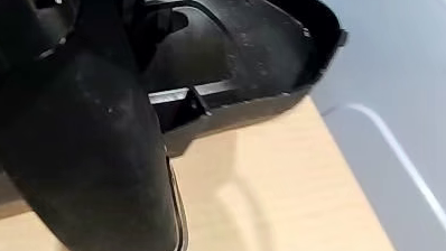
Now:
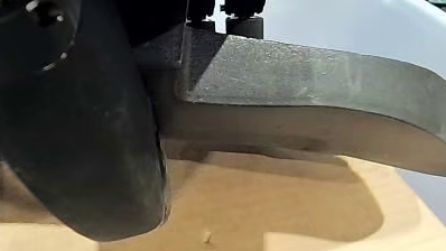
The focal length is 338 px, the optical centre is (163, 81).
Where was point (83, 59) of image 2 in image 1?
on the gripper
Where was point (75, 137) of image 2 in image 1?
on the gripper
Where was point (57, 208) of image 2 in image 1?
on the gripper
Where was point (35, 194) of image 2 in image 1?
on the gripper
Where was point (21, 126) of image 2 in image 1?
on the gripper
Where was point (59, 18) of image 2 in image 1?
on the gripper
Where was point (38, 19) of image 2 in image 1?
on the gripper
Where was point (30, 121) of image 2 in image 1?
on the gripper
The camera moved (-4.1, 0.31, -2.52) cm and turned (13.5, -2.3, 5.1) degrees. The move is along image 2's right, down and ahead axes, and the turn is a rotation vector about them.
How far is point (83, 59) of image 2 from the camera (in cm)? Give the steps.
Match in image 1: it moves with the camera, so can't triangulate
Depth by eye ≈ 6.2 cm
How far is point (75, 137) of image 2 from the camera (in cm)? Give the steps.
Match in image 1: it moves with the camera, so can't triangulate
Depth by eye ≈ 7.0 cm
